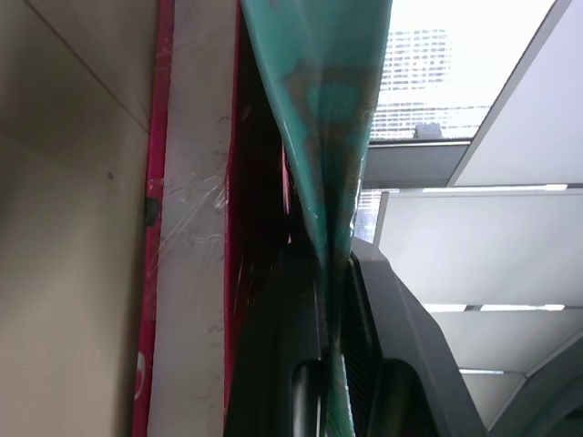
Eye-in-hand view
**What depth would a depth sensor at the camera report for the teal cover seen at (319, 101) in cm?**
7.6 centimeters

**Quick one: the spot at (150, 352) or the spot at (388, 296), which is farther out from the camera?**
the spot at (150, 352)

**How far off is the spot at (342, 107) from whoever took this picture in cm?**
7.6 centimeters

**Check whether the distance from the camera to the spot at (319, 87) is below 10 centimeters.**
yes

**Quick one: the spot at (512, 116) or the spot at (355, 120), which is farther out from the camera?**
the spot at (512, 116)

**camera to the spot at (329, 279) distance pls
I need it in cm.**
7.5 centimeters

